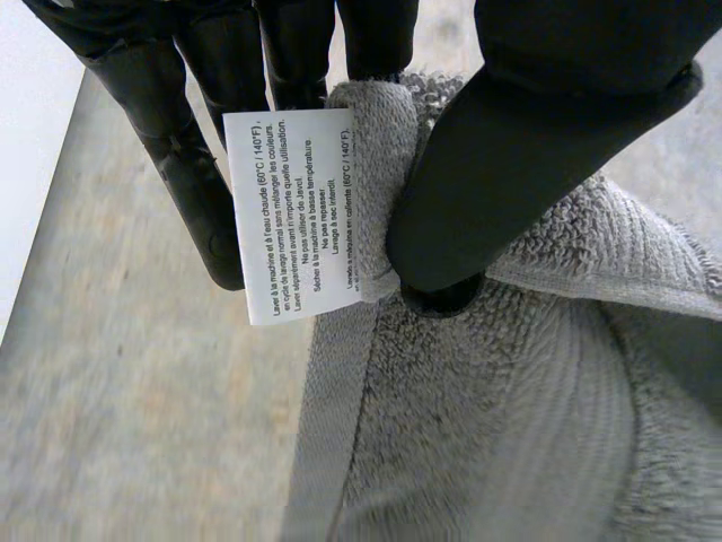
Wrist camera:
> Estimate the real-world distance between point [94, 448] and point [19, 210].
roughly 0.298m
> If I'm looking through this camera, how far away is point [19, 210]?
roughly 0.530m
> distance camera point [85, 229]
roughly 0.566m
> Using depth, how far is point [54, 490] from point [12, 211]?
roughly 0.324m
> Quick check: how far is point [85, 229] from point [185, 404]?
roughly 0.262m
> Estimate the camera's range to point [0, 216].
roughly 0.509m
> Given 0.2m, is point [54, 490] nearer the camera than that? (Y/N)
N
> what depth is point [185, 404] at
roughly 0.522m
